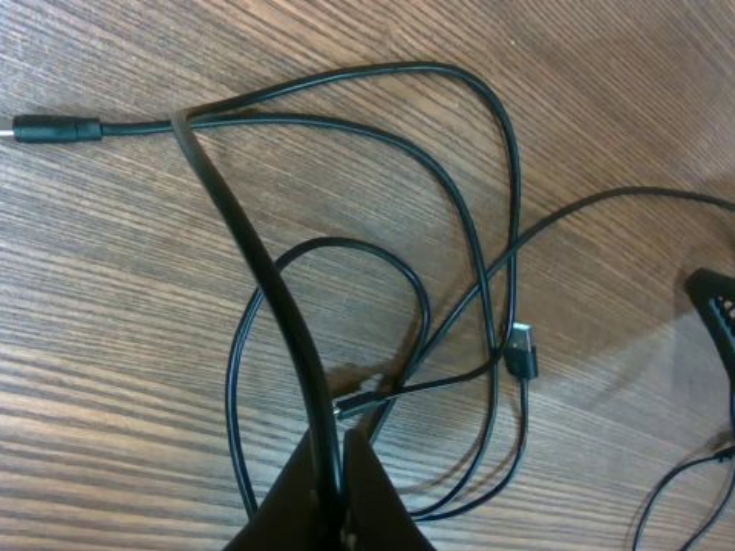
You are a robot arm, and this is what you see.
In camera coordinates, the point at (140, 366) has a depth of 0.166 metres.
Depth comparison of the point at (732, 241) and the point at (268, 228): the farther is the point at (732, 241).
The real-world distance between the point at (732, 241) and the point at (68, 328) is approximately 0.341 metres.
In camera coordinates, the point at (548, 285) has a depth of 0.241 metres.
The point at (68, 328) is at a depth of 0.153 metres.
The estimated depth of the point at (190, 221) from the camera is 0.159 metres.
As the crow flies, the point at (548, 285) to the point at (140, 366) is 0.182 metres.
